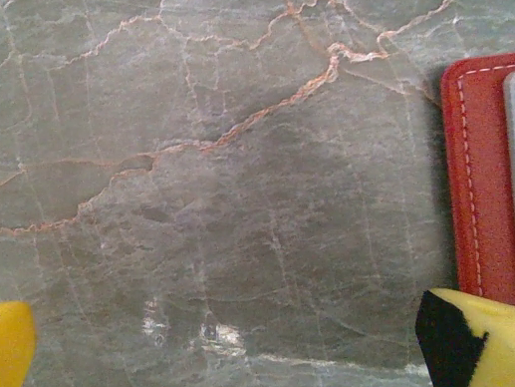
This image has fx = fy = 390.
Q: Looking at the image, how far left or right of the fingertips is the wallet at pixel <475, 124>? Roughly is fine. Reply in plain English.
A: Lining my fingers up with the wallet at pixel <475, 124> takes a sideways move of 2 in to the right.
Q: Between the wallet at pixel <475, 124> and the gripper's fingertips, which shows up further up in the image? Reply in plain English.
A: The wallet at pixel <475, 124> is further up in the image.
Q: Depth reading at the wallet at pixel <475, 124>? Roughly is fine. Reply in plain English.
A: The wallet at pixel <475, 124> appears at a camera distance of 4 in.
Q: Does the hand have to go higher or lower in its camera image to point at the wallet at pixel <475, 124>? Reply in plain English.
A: Judging by the wrist camera, the tool tip reaches alignment with the wallet at pixel <475, 124> by moving up.
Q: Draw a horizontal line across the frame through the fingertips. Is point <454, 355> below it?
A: Yes.
